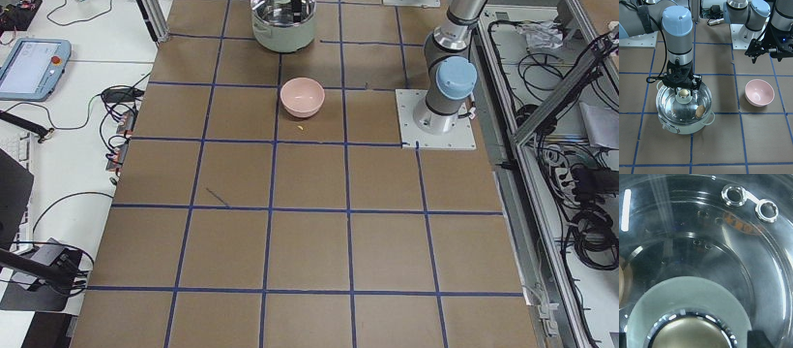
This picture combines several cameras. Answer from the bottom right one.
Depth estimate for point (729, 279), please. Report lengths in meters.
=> Close to 0.267 m.
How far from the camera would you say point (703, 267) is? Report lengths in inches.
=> Estimated at 10.4 in.
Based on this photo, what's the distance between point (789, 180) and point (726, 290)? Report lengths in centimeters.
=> Straight line: 8.5 cm.
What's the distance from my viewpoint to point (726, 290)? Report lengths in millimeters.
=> Depth: 187 mm.
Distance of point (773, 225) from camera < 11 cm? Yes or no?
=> No.
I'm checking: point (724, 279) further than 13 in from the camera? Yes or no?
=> No.
